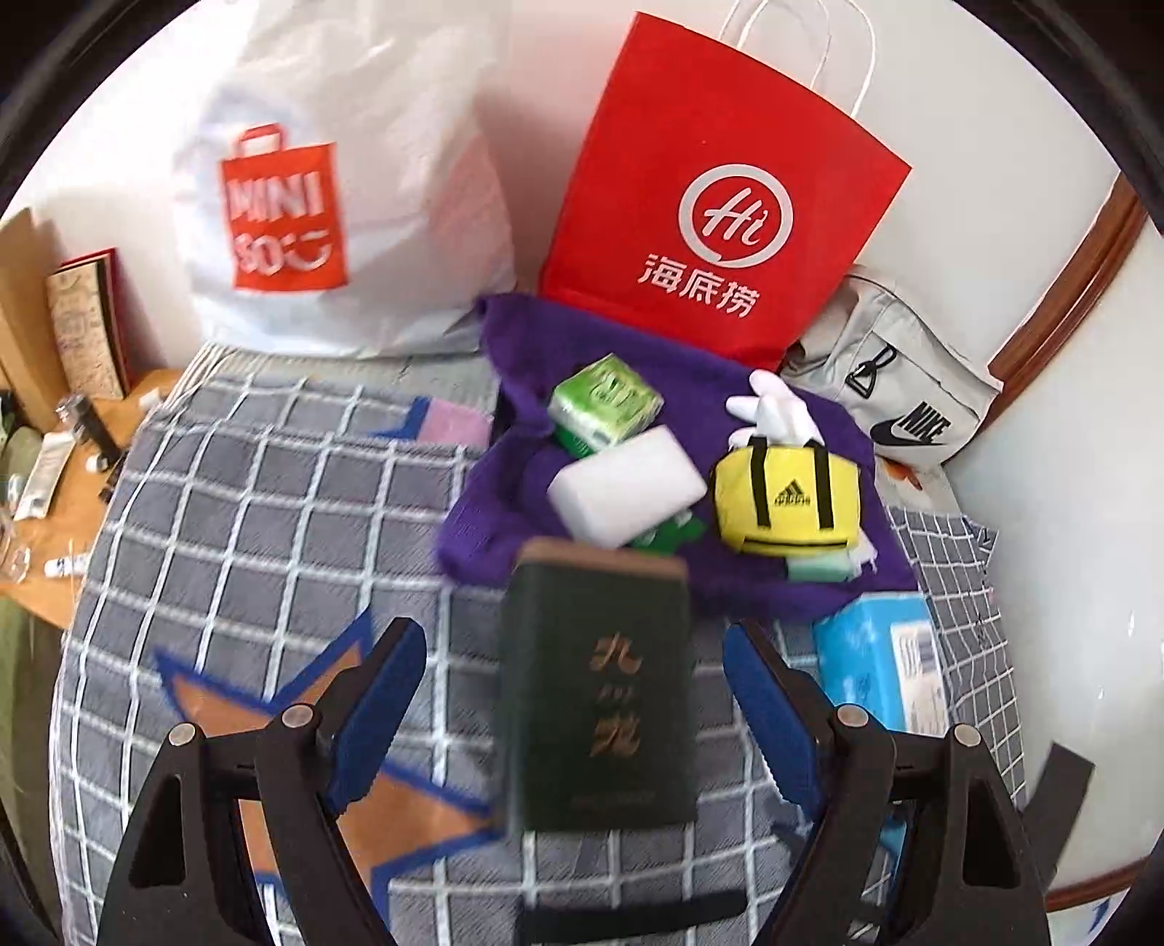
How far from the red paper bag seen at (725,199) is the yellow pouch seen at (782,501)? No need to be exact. 21 centimetres
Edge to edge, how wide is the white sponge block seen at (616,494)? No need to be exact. 5 centimetres
